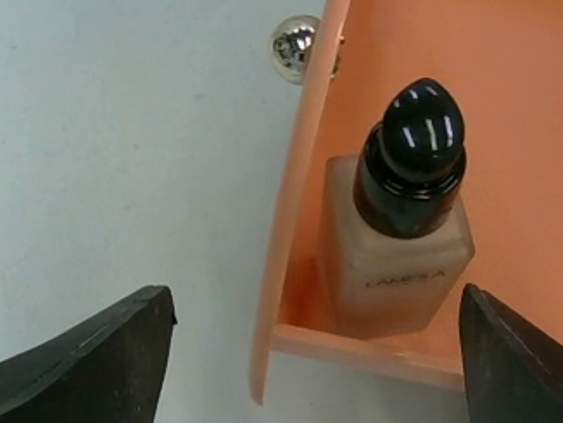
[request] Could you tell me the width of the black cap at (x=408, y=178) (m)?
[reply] 0.022 meters
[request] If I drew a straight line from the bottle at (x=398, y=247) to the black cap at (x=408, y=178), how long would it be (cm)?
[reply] 2.5 centimeters
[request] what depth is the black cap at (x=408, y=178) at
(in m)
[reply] 0.139 meters
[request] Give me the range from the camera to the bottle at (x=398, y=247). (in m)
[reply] 0.159 meters
